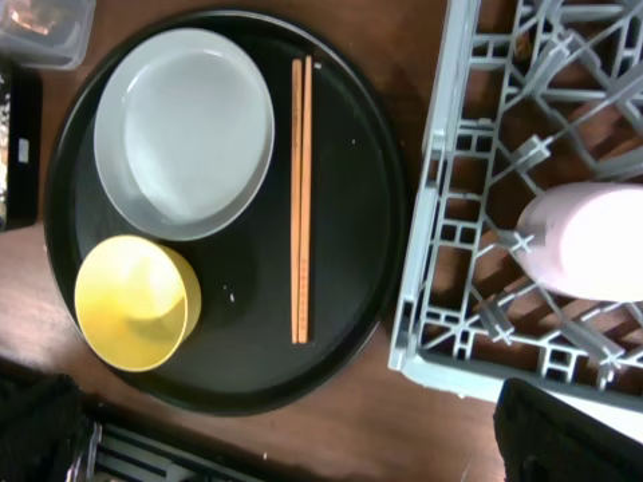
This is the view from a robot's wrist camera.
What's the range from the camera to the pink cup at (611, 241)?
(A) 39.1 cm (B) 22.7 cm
B
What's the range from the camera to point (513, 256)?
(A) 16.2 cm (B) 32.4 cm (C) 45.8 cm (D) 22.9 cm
B
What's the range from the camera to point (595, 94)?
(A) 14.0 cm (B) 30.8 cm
B
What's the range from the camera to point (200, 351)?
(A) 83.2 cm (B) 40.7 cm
B
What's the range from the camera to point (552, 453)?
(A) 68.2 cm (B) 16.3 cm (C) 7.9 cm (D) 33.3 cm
C
